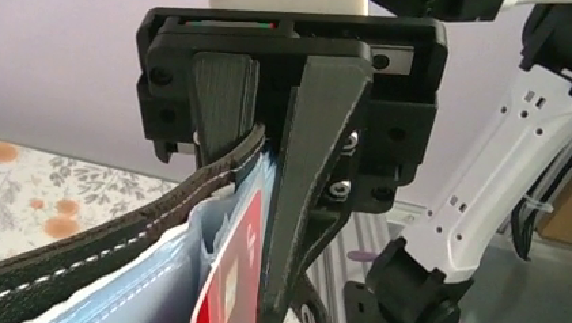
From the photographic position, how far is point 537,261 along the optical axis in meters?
0.919

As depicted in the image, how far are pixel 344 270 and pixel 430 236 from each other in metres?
0.221

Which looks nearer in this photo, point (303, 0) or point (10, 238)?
point (303, 0)

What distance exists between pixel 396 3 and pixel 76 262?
0.244 m

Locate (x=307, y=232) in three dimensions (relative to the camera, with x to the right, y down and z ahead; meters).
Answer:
(0.006, 0.023, 0.188)

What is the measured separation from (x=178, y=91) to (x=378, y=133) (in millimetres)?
68

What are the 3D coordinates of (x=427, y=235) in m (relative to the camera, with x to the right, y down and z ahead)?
(0.127, 0.069, 0.567)

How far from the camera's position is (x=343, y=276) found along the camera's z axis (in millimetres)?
760

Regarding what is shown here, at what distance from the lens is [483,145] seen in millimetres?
544

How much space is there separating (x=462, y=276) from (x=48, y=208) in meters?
0.473

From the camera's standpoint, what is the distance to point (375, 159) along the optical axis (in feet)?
0.694

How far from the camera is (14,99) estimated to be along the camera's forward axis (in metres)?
0.820

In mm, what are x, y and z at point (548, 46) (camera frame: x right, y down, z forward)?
(197, -87, 497)

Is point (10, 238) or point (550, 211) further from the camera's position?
point (550, 211)

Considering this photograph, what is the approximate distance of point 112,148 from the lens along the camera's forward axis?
868 mm

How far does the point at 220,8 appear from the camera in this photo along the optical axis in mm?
205

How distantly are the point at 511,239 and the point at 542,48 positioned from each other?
19.96 inches

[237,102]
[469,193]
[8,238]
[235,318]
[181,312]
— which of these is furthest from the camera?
[8,238]

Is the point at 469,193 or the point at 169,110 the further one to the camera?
the point at 469,193

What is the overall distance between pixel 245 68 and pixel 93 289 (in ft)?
0.366

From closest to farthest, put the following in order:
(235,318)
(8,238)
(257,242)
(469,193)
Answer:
1. (235,318)
2. (257,242)
3. (469,193)
4. (8,238)

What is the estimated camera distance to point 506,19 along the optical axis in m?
0.804

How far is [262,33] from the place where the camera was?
0.189m
